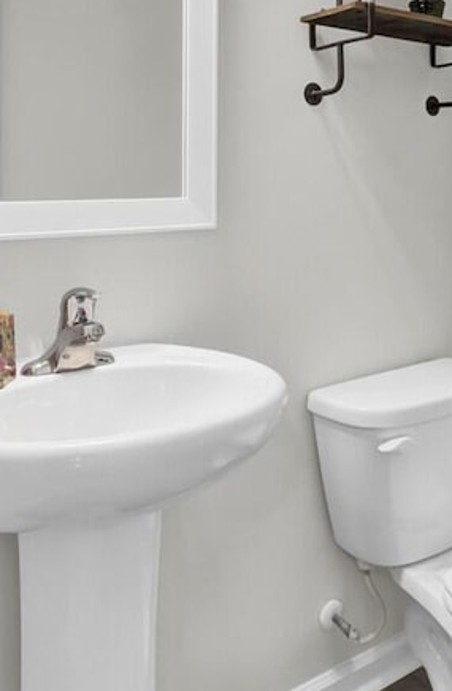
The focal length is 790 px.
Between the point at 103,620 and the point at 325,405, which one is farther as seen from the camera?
the point at 325,405

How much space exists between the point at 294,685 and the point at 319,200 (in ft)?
3.33

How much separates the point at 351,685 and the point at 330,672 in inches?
3.0

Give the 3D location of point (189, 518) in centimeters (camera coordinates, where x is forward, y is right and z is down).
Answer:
(154, -6, 31)

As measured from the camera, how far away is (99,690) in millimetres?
1175

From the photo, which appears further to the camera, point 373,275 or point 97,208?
point 373,275

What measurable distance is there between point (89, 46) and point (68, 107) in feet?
0.37

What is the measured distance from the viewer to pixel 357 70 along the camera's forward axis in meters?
1.63

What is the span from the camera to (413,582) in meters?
1.66

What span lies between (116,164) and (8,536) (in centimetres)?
63

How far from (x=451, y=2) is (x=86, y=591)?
151 cm

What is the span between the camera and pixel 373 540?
1652 mm

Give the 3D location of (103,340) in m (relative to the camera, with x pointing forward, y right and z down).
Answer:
(1.38, -0.21, -0.01)

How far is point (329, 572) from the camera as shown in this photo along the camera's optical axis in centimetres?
178

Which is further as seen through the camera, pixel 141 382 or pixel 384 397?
pixel 384 397

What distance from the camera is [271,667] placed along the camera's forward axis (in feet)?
5.64

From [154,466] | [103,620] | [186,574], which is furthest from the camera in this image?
[186,574]

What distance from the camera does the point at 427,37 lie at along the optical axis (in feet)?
5.37

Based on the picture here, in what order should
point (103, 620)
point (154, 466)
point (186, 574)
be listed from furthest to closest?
1. point (186, 574)
2. point (103, 620)
3. point (154, 466)

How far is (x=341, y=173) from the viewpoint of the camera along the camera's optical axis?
64.9 inches

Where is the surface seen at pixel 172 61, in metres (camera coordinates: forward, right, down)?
(1.39, -0.10, -0.52)

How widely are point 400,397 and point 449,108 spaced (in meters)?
0.74

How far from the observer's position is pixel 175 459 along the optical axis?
3.16ft
